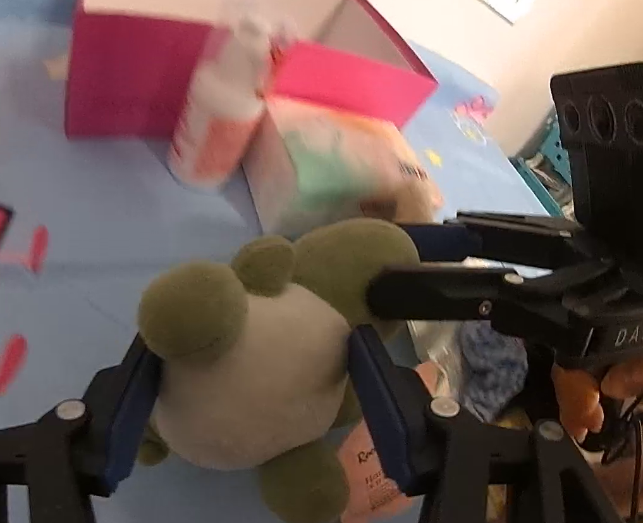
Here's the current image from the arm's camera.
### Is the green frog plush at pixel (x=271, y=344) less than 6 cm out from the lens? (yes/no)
No.

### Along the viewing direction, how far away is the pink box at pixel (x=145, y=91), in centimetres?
20.2 cm.

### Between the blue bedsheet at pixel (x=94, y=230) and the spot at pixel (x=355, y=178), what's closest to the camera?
The blue bedsheet at pixel (x=94, y=230).

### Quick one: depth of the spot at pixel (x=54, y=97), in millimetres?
215 mm.

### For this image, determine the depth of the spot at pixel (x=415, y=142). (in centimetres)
43.0 cm.

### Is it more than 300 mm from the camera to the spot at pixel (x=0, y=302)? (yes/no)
No.

